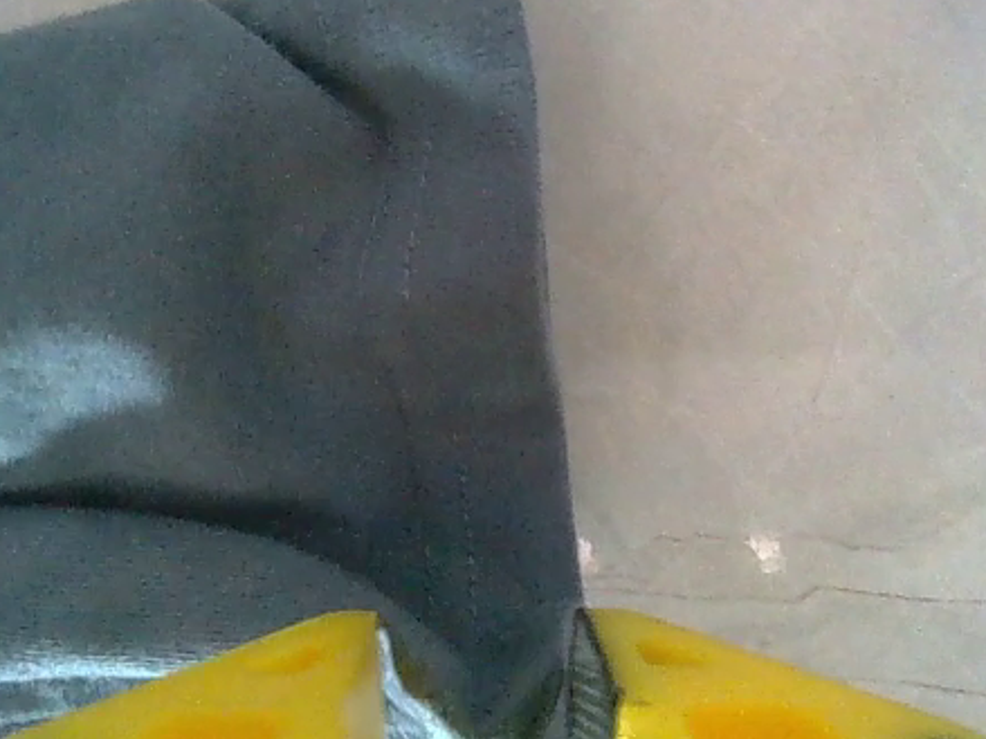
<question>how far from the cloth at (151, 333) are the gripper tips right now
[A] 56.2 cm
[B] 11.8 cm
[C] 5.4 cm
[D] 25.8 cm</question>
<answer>C</answer>
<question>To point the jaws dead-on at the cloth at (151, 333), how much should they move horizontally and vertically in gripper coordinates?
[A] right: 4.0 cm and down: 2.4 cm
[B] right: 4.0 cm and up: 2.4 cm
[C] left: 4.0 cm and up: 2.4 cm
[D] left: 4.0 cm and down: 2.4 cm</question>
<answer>C</answer>
